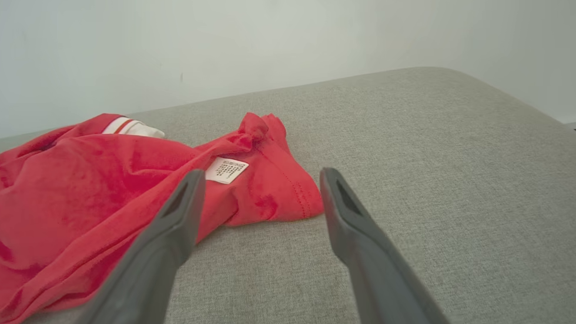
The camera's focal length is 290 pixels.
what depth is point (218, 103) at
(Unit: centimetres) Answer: 43.6 cm
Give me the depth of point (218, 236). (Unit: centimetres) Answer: 21.7 cm
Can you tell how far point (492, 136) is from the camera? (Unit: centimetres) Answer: 29.6 cm
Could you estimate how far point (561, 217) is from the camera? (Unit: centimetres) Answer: 21.0 cm
